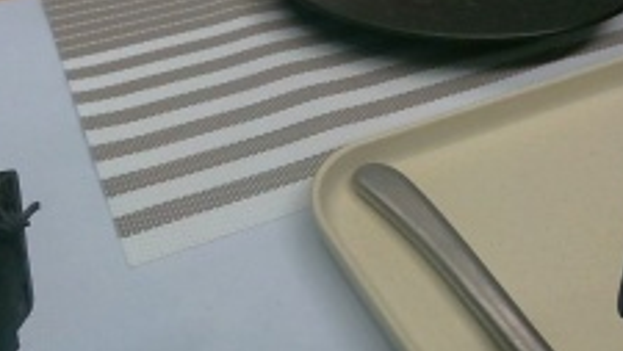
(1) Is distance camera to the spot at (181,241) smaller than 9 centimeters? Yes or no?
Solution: no
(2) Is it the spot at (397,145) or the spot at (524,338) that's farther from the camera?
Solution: the spot at (397,145)
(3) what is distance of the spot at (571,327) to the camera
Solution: 18.4 centimeters
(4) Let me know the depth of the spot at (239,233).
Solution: 21.5 centimeters
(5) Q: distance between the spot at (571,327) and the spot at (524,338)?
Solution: 1.9 centimeters
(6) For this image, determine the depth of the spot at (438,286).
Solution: 19.4 centimeters
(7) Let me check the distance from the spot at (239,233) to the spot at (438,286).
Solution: 7.1 centimeters
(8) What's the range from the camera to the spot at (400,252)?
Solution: 20.4 centimeters
